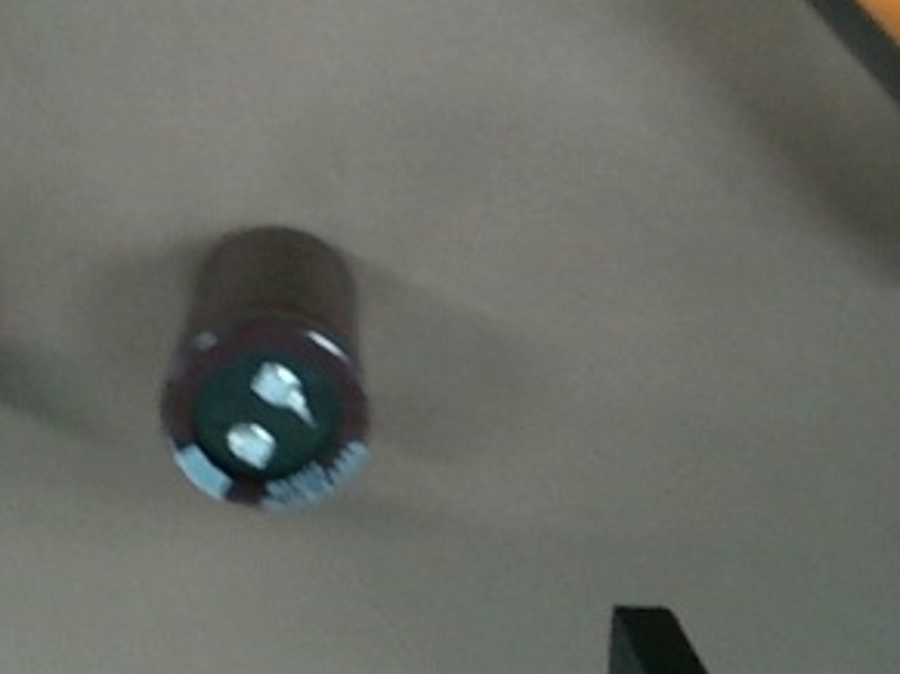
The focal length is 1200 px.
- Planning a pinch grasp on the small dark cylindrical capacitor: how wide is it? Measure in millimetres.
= 27
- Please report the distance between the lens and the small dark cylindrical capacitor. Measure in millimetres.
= 168
